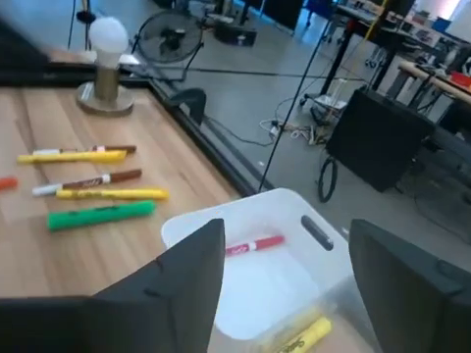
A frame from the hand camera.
**Question:** left/right distance from the fingertips to the green marker at pixel (91, 216)
A: 21.0 cm left
B: 21.0 cm right
**Answer:** A

**Question:** how far do my fingers have to go to hit the red marker at pixel (266, 243), each way
A: 0.3 cm left, then 17.9 cm up, then 28.0 cm forward
B: 0.3 cm left, then 17.9 cm down, then 28.0 cm forward
**Answer:** B

**Question:** to point at the yellow marker at pixel (318, 329) how must the gripper move in left right and up down
A: 5.3 cm right, then 22.2 cm down
B: 5.3 cm left, then 22.2 cm down
C: 5.3 cm left, then 22.2 cm up
D: 5.3 cm right, then 22.2 cm up
**Answer:** A

**Question:** Along the tool's pointing axis, how far past the tip is the green marker at pixel (91, 216)?
A: 15.9 cm
B: 23.8 cm
**Answer:** B

**Question:** How far in the gripper's pointing direction does the yellow marker at pixel (318, 329) lie beyond the fingertips?
A: 33.9 cm
B: 17.3 cm
**Answer:** B

